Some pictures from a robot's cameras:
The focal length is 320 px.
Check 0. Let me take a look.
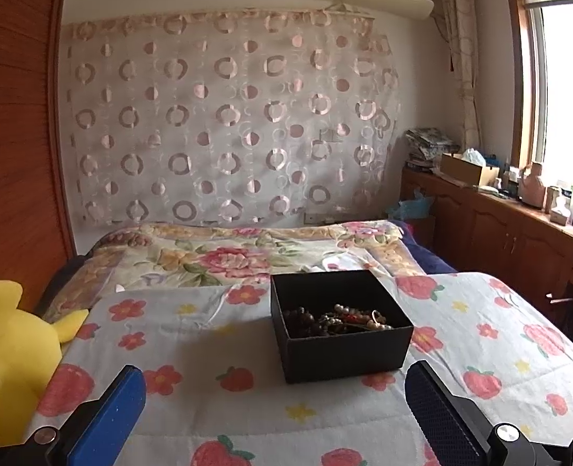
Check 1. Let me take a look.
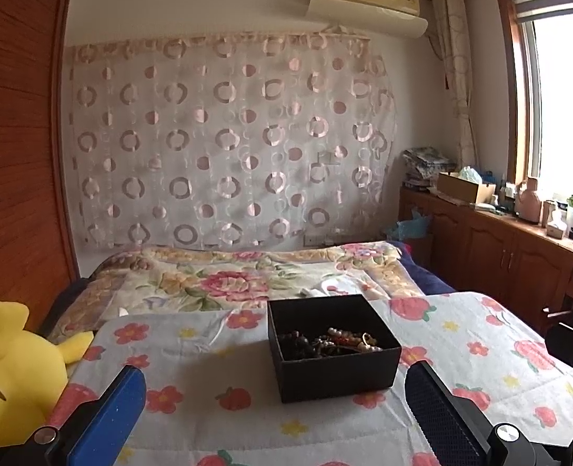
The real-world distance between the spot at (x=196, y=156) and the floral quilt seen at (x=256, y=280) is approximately 1.15 meters.
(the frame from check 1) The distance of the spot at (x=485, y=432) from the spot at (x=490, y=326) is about 0.47 meters.
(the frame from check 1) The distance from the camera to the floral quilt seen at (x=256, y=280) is 1.25 meters.
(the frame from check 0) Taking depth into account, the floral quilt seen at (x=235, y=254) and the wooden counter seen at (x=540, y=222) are 1.38 meters apart.
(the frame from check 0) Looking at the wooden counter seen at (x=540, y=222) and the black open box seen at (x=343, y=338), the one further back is the wooden counter.
